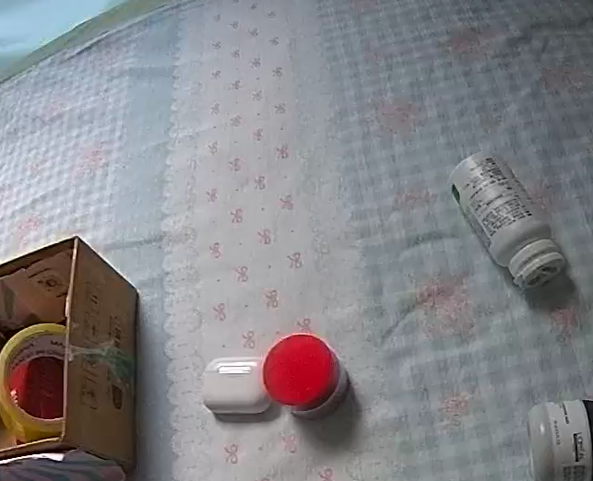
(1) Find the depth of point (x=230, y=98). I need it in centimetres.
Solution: Looks like 61.4 centimetres.
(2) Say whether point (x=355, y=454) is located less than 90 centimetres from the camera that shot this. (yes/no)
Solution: Yes.
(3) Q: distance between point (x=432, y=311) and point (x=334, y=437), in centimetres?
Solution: It comes to 11.9 centimetres.
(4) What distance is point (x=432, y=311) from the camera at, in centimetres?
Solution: I'd estimate 41.3 centimetres.
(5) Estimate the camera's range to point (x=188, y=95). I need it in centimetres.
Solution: Looks like 64.2 centimetres.
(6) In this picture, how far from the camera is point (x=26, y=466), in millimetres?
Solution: It's 377 millimetres away.
